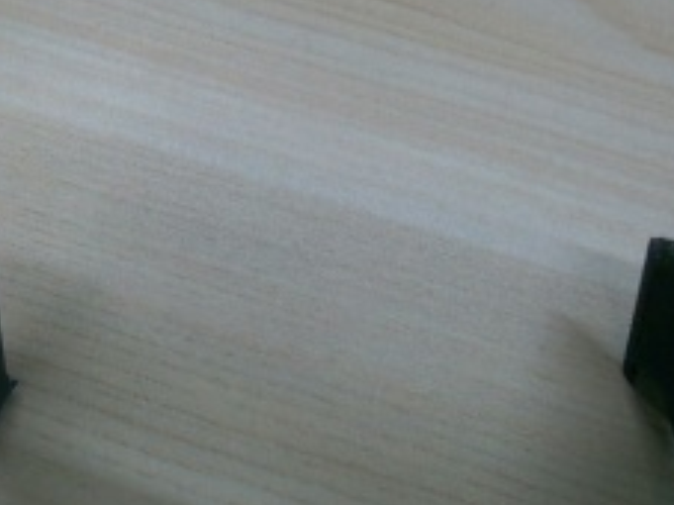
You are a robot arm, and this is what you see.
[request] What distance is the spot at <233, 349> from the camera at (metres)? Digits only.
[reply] 0.098
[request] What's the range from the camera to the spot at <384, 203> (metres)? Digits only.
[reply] 0.111
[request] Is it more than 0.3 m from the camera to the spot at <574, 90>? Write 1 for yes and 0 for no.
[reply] 0
